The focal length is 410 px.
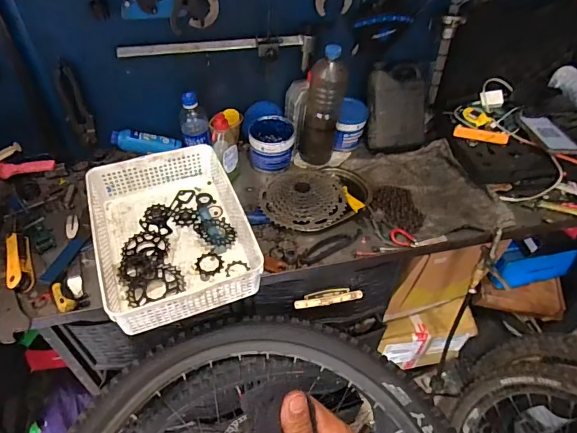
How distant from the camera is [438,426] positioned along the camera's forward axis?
0.672 metres

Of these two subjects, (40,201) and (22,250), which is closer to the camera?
(22,250)

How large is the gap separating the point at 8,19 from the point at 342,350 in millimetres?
837

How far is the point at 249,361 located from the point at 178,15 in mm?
673

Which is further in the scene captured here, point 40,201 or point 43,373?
point 43,373

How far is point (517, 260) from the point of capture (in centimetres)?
114.1

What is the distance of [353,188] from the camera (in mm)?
907

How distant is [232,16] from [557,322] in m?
1.198

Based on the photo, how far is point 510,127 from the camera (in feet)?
3.194

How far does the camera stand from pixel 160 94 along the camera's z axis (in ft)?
2.772

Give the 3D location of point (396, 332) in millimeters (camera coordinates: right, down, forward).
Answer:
(292, 315, 1133)

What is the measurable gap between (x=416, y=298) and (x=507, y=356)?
343 millimetres

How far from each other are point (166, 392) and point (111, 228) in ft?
1.117

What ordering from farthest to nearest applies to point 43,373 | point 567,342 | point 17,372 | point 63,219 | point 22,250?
point 43,373 > point 17,372 > point 567,342 > point 63,219 > point 22,250

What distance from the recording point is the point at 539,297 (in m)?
1.178

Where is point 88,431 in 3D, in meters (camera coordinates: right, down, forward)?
(-0.332, 0.356, 0.663)

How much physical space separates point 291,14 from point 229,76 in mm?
183

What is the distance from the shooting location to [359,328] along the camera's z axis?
3.228ft

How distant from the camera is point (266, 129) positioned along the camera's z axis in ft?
3.062

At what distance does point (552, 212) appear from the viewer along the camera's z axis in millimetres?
881

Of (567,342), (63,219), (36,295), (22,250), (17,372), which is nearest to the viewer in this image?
(36,295)

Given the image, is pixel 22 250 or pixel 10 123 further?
pixel 10 123

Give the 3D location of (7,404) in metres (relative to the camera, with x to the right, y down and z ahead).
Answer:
(-0.768, 0.514, 1.078)
